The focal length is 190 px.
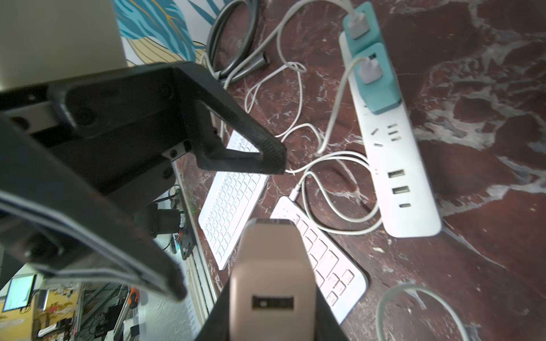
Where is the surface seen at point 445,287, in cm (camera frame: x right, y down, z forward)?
(15.0, 9.4, 16.2)

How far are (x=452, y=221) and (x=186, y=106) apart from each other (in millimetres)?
228

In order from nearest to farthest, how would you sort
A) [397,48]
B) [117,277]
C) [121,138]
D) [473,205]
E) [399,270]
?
1. [117,277]
2. [121,138]
3. [473,205]
4. [399,270]
5. [397,48]

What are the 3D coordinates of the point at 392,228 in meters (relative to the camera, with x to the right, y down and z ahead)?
(0.111, 0.050, 0.171)

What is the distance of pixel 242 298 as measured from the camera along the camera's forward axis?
58mm

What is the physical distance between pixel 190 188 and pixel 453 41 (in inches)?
22.63

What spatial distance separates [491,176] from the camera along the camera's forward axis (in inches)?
5.98

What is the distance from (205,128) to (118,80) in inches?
1.89

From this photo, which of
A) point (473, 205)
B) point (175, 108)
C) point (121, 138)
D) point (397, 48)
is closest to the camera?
point (121, 138)

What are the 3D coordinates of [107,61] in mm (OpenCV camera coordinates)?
(-84, -52, 100)

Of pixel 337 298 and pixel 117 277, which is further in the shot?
pixel 337 298

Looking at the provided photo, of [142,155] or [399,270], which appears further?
[399,270]

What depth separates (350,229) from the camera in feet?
0.73

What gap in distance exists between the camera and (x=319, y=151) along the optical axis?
0.25 m

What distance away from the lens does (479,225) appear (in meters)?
0.15

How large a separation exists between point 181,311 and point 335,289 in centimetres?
44.7

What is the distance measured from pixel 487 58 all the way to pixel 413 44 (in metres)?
0.06

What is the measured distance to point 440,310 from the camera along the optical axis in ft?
0.53

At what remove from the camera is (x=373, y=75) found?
0.15 meters

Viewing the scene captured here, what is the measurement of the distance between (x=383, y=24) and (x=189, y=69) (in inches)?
9.51

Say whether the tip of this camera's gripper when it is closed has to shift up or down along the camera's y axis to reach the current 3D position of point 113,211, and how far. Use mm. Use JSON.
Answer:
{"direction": "up", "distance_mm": 39}

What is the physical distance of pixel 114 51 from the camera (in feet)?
0.33

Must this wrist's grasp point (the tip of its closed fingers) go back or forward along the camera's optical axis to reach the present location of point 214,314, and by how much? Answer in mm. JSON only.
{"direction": "back", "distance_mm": 28}

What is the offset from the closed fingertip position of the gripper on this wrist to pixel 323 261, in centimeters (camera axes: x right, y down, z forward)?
(6.8, 5.6, 14.0)

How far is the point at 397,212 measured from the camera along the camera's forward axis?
17.0 cm

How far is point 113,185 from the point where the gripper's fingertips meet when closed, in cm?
9.4
